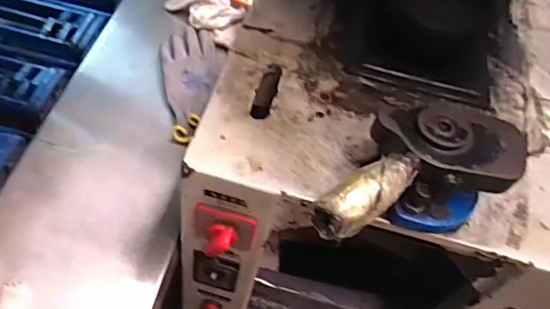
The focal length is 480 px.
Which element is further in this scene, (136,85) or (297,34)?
(136,85)

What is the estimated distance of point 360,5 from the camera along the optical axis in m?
0.605

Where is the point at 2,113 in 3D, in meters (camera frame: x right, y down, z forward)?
(-0.548, -0.084, 0.912)

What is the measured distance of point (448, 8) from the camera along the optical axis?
61.5 centimetres

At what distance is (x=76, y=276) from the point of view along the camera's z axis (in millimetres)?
505

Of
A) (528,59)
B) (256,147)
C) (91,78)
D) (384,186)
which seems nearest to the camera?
(384,186)

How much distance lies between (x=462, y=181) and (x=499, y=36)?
11.98 inches

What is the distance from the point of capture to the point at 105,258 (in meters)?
0.520

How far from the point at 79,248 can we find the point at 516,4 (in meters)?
0.621

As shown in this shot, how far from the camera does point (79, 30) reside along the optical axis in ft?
2.541

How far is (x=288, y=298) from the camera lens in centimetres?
69.8

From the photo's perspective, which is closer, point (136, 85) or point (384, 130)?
point (384, 130)

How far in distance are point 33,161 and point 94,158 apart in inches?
3.04

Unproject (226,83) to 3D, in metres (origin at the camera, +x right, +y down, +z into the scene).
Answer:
(-0.052, -0.072, 0.500)

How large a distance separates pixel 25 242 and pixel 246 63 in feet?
1.057

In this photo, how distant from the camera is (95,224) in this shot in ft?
1.777

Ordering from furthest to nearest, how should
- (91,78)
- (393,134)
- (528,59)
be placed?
1. (91,78)
2. (528,59)
3. (393,134)

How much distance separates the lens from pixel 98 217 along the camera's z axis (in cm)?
54.8

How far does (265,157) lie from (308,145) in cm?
4.5

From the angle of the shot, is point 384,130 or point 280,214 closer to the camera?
point 384,130

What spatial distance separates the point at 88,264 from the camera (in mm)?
513

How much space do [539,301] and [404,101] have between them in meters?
0.224

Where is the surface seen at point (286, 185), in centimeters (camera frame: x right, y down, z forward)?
(0.9, 2.9, 43.4)
